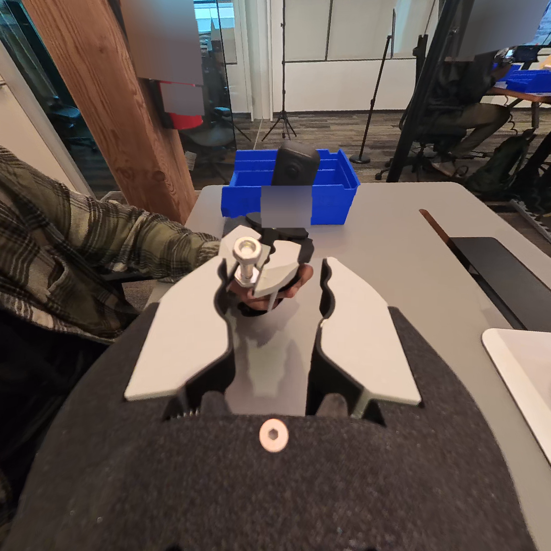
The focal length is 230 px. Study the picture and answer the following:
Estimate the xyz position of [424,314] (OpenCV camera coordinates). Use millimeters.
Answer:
(237, 62, 369)

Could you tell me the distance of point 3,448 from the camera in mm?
252

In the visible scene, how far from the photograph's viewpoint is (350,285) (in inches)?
4.03

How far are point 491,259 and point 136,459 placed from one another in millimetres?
611

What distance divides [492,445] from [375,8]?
18.171 feet

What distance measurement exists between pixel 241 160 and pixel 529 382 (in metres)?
0.695

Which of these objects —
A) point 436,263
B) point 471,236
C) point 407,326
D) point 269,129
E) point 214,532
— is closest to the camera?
point 214,532

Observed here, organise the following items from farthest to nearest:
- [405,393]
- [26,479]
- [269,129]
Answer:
[269,129]
[26,479]
[405,393]

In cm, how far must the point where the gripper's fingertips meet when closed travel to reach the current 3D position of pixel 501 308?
44.6

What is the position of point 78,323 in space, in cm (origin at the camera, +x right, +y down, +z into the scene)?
(-28.5, 7.0, 33.5)

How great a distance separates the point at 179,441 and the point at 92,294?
0.454 meters

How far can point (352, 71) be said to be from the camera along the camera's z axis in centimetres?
396.1

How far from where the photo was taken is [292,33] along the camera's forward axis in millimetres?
3666

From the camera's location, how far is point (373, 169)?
2597 millimetres

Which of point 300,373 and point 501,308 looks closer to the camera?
point 300,373

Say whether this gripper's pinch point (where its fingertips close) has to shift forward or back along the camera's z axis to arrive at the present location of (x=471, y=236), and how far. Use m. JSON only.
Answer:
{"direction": "forward", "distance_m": 0.361}

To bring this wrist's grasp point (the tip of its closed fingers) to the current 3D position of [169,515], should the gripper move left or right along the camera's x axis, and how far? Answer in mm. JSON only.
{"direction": "left", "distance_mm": 18}

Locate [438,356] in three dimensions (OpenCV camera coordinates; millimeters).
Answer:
(50, 25, 72)

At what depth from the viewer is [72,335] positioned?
0.339 m

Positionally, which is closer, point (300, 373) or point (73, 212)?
point (300, 373)

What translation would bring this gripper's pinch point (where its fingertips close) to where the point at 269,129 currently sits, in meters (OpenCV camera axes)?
(-0.092, -2.391, 3.658)

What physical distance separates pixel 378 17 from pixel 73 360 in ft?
18.181

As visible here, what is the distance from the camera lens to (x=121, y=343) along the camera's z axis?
0.073 meters

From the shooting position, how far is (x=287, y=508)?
40 millimetres

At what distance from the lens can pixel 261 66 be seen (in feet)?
12.245
